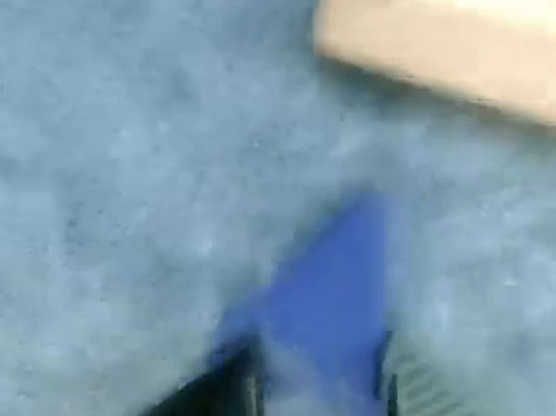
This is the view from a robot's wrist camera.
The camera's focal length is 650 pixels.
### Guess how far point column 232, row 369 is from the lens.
0.115 m.

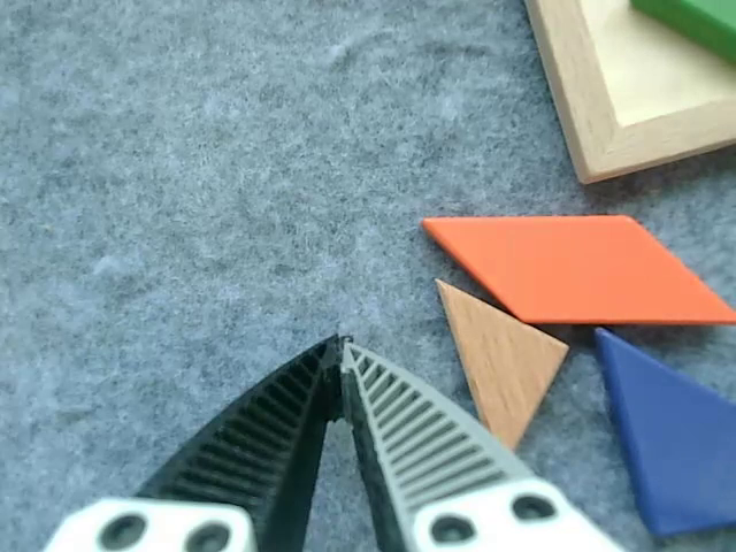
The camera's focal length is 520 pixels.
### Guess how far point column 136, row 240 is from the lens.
0.143 m.

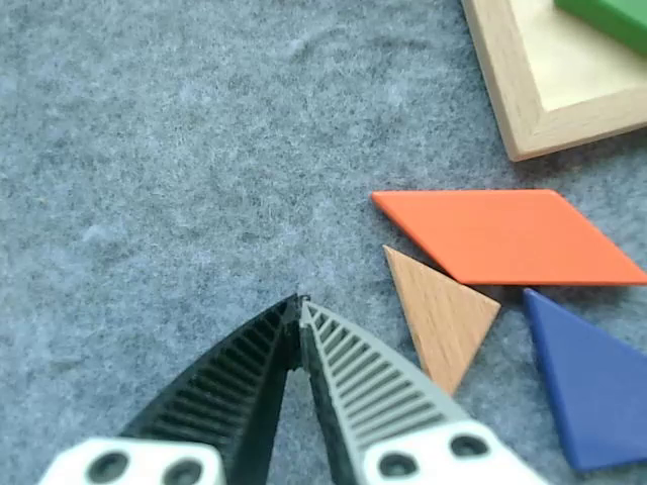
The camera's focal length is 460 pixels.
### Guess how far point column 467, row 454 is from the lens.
0.074 m.

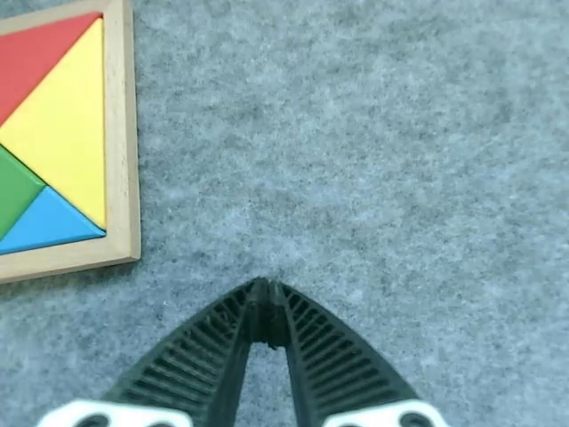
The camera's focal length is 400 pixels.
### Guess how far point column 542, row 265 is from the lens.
0.134 m.

